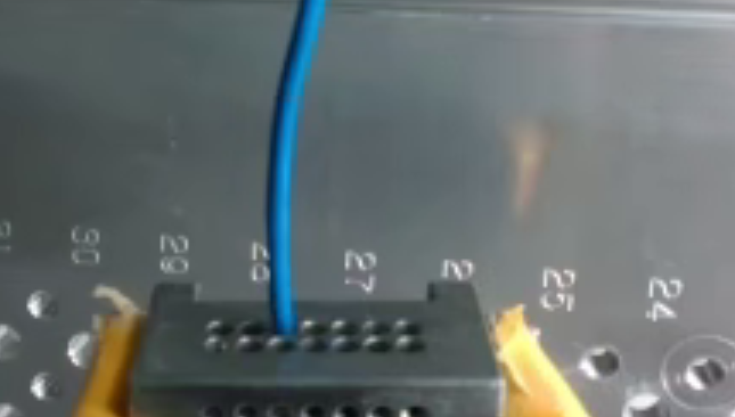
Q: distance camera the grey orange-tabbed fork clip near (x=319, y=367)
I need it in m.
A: 0.107m
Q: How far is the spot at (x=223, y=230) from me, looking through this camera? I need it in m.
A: 0.214m
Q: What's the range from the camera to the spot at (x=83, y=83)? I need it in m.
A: 0.208m
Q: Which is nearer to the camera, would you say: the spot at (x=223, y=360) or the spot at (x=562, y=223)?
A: The spot at (x=223, y=360)
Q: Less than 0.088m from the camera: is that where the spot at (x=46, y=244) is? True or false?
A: False
